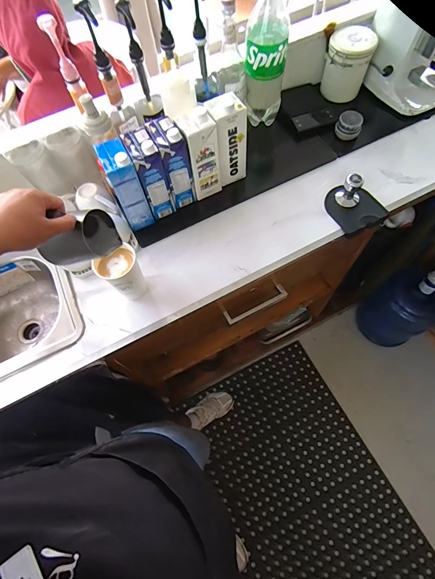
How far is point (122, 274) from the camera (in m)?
0.645
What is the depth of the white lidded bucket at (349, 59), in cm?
91.6
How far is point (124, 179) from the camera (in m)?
0.692
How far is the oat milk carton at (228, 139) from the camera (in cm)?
76.5
